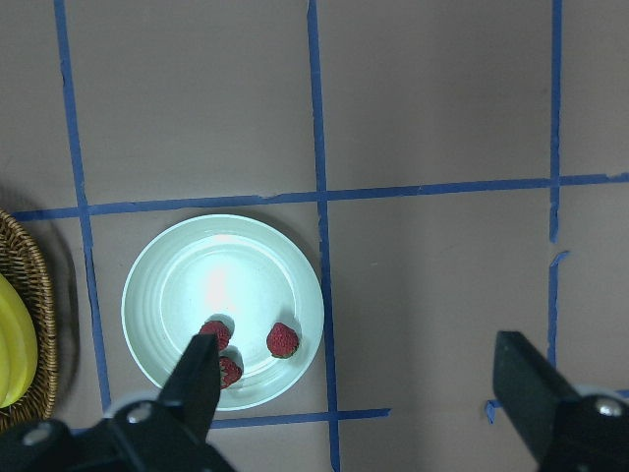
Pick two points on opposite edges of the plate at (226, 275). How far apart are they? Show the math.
True span ≈ 19.8 cm
Edges: (129, 271), (318, 347)
Apparent span = sqrt((318 - 129)^2 + (347 - 271)^2) = 204 px
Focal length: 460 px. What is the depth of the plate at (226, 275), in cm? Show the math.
Depth = focal length * true span / apparent span = 460 * 19.8 / 204 = 44.6 cm
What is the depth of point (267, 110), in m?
0.448
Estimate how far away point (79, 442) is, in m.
0.099
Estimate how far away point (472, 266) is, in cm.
47.6
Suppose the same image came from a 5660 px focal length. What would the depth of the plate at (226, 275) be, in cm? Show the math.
Depth = focal length * true span / apparent span = 5660 * 19.8 / 204 = 549.4 cm
